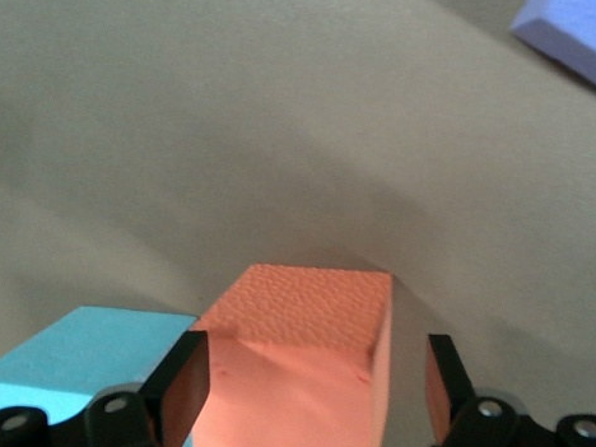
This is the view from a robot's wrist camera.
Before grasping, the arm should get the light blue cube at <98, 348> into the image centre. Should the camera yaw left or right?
left
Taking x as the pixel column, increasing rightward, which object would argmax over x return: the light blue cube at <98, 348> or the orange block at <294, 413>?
the orange block
